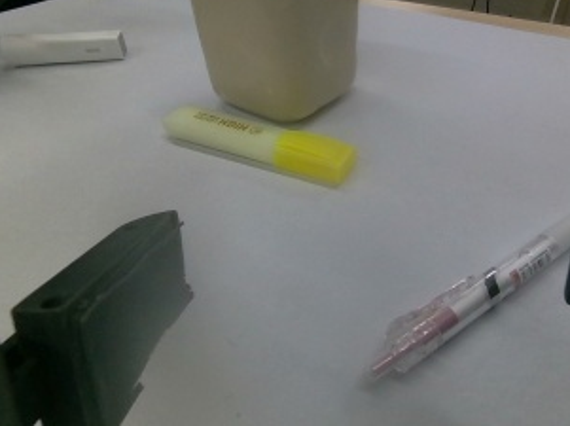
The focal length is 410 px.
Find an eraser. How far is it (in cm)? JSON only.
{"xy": [89, 46], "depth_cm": 33.6}
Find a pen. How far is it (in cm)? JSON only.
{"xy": [419, 332], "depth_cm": 14.4}
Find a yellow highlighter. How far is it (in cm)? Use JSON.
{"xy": [305, 154], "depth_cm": 21.6}
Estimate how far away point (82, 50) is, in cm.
33.8
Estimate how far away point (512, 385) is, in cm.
13.7
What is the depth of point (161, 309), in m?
0.075
